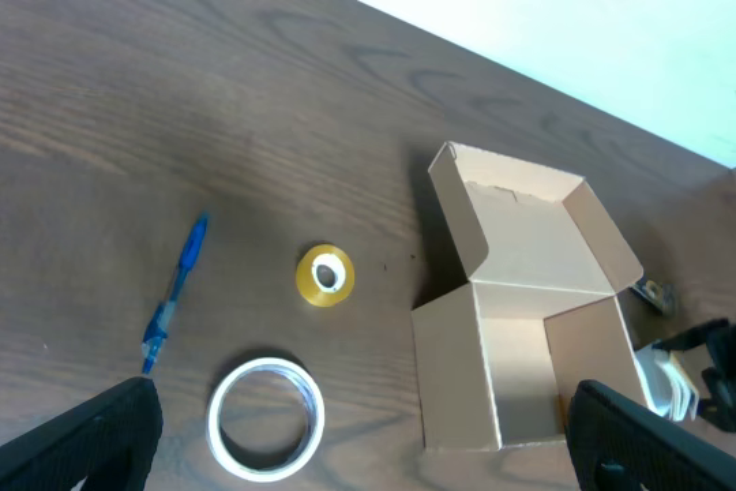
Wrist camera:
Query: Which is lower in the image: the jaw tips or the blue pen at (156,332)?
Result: the jaw tips
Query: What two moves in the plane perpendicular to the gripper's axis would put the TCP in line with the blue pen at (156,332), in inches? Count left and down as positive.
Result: (6.2, 5.5)
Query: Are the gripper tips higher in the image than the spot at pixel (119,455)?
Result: yes
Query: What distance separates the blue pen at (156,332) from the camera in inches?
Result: 13.5
